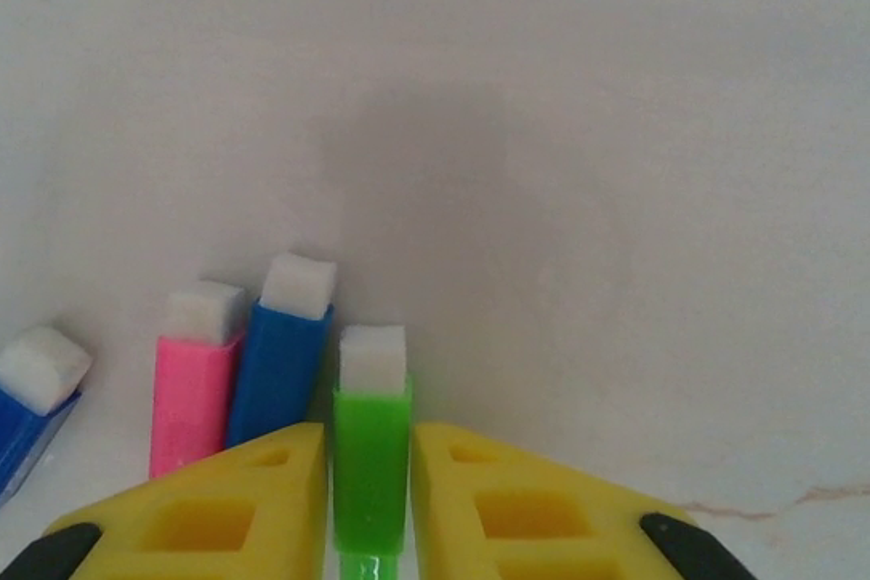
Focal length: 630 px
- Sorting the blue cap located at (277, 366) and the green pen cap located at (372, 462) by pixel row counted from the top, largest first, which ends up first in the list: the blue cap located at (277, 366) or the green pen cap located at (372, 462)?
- The green pen cap
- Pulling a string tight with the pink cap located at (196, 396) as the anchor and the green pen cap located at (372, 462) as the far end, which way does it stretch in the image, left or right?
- Right
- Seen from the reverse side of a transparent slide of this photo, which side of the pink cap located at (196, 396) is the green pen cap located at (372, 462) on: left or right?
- Left
